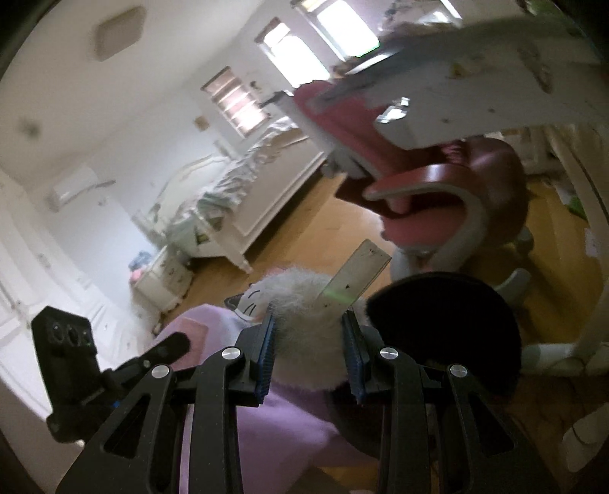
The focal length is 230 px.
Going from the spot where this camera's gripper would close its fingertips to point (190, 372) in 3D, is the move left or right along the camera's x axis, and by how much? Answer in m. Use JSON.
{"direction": "left", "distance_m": 0.044}

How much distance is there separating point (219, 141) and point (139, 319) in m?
3.281

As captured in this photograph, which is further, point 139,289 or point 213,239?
point 139,289

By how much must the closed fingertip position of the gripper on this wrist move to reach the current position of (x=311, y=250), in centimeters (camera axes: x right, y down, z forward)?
(3.5, -5.6, 144.5)

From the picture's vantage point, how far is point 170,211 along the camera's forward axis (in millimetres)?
3207

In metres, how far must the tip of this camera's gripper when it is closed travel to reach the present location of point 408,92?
0.223

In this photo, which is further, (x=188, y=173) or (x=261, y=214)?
(x=188, y=173)

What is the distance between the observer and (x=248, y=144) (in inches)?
157.13

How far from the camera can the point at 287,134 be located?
7.133 ft

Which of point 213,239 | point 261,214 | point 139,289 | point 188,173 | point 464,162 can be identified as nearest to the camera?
point 464,162

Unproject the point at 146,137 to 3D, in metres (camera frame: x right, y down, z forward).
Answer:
(-2.690, -1.961, 2.925)

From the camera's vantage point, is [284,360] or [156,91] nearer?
[284,360]

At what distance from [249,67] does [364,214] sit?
3.764m

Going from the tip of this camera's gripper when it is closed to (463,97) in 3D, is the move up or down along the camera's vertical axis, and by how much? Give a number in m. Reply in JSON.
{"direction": "up", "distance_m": 0.221}

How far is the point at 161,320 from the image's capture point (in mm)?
2525

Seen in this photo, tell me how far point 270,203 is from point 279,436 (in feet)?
6.478

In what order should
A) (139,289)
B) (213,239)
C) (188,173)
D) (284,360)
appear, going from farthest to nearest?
(188,173) > (139,289) > (213,239) > (284,360)

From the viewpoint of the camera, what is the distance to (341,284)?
115mm

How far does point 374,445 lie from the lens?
0.672ft

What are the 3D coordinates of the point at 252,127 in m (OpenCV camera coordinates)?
(-1.019, -2.383, 3.892)

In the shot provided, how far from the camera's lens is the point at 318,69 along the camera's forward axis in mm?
2793

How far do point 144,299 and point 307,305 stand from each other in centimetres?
323.8

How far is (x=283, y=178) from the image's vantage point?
85.08 inches

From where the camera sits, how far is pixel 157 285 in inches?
96.76

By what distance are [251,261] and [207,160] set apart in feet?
8.680

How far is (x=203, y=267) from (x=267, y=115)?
2952 mm

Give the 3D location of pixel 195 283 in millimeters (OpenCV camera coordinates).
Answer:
(-1394, 373, 2710)
